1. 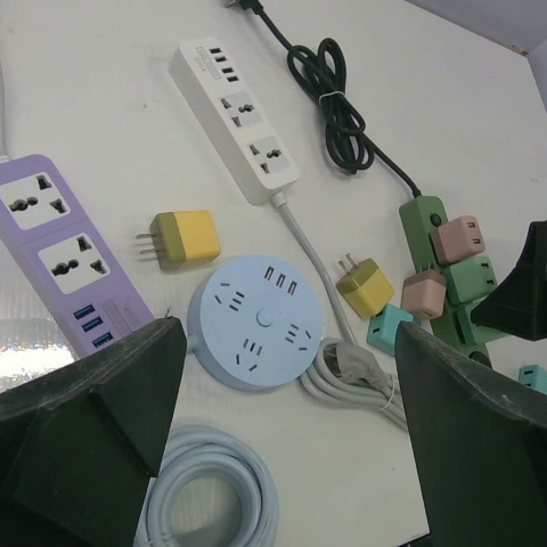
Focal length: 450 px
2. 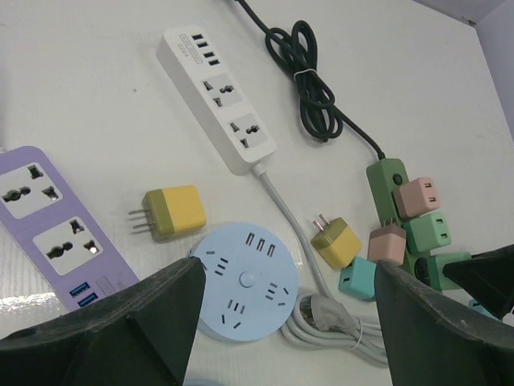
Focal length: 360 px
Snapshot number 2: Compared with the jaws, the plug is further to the right in the image.
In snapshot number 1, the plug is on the right.
